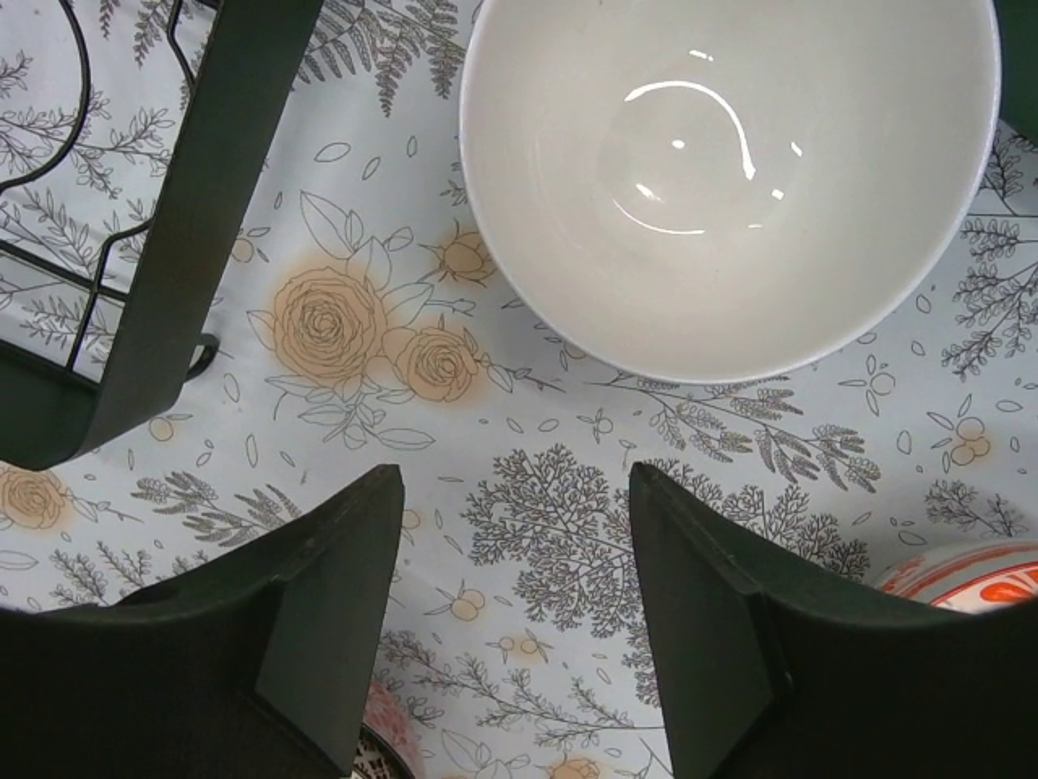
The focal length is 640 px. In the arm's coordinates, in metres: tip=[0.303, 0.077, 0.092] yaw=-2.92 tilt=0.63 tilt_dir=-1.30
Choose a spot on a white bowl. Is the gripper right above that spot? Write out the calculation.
White bowl: at (716, 185)
Going straight down, the gripper lands at: (525, 397)
Gap right in the picture ≈ 0.061 m
Gap up in the picture ≈ 0.071 m
Picture right, in the arm's axes = (cos(yaw), sin(yaw)) = (cos(-2.92), sin(-2.92)) = (-0.976, -0.220)
Picture up, in the arm's axes = (-sin(yaw), cos(yaw)) = (0.220, -0.976)
Move = gap right * picture right + gap up * picture up = 0.061 * (-0.976, -0.220) + 0.071 * (0.220, -0.976) = (-0.044, -0.083) m
Goal = tip + move = (0.303, 0.077) + (-0.044, -0.083) = (0.259, -0.006) m
Distance to move = sqrt((-0.044)^2 + (-0.083)^2) = 0.094 m
Lined up (within 0.02 m)? 0.094 >= 0.02, so no
